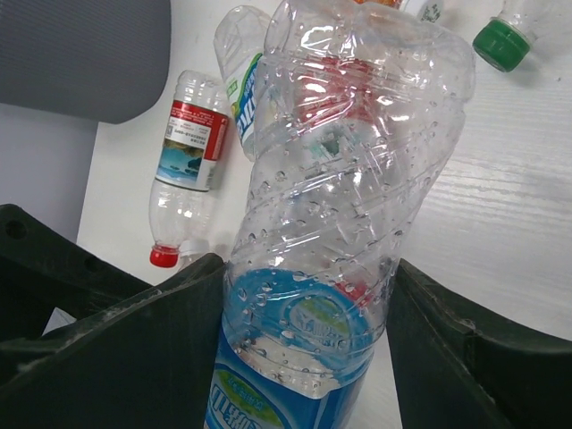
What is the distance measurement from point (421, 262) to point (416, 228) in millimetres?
27

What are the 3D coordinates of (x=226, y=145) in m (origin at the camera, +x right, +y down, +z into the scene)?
(-0.070, -0.082, 0.464)

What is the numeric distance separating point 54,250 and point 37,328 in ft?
0.123

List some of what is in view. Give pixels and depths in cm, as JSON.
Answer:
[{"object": "green cap", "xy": [500, 43], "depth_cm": 22.8}, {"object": "blue label", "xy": [295, 398], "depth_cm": 11.4}]

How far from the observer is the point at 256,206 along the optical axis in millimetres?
132

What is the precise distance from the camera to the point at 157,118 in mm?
576

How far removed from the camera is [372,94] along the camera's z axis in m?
0.132

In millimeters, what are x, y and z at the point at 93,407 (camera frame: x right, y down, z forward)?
(-30, 30, 62)

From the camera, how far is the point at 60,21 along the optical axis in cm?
45.7

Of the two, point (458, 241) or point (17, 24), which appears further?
point (17, 24)

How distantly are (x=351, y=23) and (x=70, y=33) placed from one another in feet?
1.511

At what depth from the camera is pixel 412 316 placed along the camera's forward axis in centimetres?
10.2

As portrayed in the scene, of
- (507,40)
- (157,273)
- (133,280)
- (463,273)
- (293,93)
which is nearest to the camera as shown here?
(293,93)

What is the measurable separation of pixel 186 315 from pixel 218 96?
1.193 feet

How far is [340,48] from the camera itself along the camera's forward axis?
136 mm

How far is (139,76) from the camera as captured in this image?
21.65 inches

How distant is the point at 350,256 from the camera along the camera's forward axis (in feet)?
0.379

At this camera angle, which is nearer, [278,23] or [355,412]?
[278,23]
